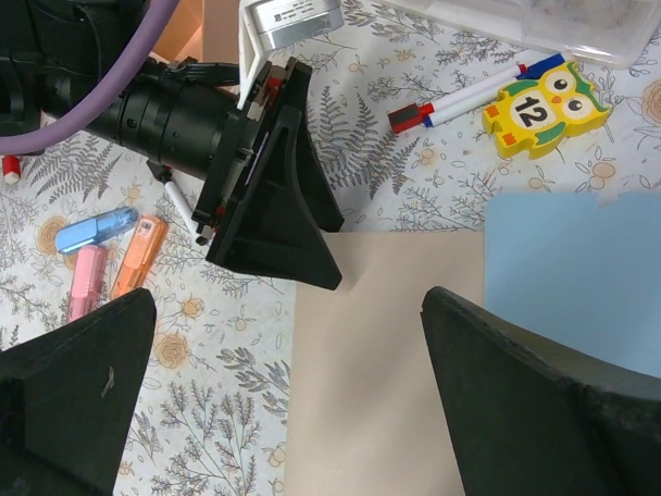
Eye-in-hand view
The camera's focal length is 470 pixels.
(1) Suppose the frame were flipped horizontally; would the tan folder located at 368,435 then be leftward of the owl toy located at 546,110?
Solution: No
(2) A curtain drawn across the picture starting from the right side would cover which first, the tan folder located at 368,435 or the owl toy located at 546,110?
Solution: The owl toy
